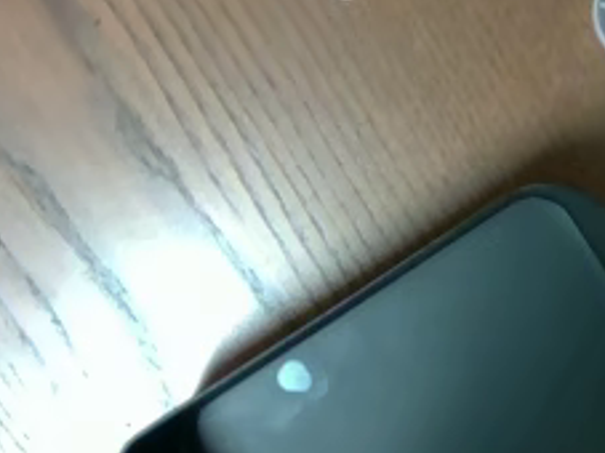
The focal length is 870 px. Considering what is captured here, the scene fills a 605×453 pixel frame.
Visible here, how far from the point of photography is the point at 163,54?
31.8cm

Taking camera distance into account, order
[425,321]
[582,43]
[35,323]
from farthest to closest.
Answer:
[35,323] > [425,321] > [582,43]

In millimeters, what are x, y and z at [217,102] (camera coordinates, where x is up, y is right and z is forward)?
(43, -28, 317)

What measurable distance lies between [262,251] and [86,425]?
94mm

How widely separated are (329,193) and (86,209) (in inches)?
3.39

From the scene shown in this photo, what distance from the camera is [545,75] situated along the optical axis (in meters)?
0.294

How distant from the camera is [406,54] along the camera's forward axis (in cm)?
30.2

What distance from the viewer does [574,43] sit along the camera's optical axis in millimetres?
290

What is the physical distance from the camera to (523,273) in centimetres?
30.6

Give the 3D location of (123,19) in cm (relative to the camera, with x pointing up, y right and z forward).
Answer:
(7.1, -5.9, 31.8)

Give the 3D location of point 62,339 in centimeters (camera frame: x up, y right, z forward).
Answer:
(-4.1, -8.4, 34.2)

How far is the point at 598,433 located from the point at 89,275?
195 mm

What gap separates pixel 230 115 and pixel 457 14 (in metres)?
0.087

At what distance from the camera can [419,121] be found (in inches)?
12.00

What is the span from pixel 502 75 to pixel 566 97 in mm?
24

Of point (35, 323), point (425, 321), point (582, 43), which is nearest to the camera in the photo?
point (582, 43)

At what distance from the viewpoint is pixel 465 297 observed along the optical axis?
1.022 ft

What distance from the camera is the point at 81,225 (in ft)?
1.094

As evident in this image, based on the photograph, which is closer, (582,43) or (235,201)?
(582,43)

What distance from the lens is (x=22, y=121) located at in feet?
1.085

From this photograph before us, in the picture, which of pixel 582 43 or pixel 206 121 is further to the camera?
pixel 206 121
